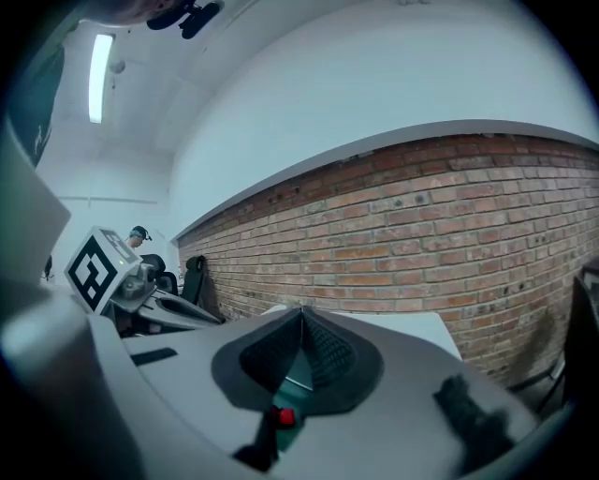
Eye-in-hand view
point x=228, y=121-point x=429, y=298 closer to camera ... Point x=429, y=298.
point x=343, y=250 compared to point x=249, y=192, nearer ... Point x=343, y=250.
farthest of point x=234, y=243 and point x=375, y=118 ... Point x=234, y=243.
point x=364, y=296 distance from viewpoint ... 55.5 centimetres.
3D distance between point x=228, y=121 and point x=234, y=243 ... 97.9 centimetres.
3D distance between point x=249, y=192 and point x=343, y=250 ... 61.4 centimetres.
